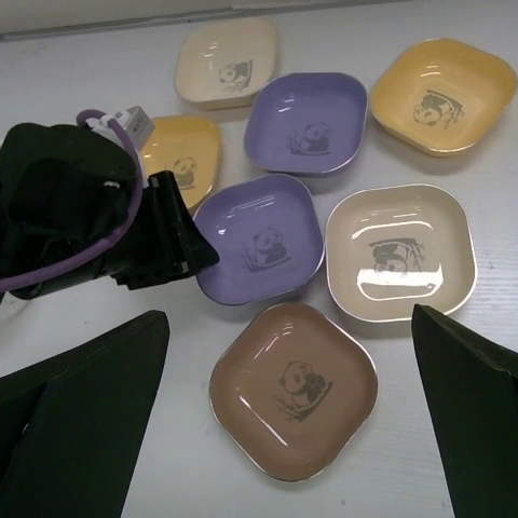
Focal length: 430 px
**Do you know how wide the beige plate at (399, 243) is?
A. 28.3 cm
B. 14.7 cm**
B.

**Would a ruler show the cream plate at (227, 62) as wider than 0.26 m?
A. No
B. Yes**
A.

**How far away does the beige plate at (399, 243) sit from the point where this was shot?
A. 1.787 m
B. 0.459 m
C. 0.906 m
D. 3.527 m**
B.

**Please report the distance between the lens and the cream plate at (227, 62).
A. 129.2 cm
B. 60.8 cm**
B.

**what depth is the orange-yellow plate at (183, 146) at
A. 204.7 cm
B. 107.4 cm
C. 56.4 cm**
C.

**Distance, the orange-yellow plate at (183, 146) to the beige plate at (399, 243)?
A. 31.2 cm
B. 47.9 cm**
A.

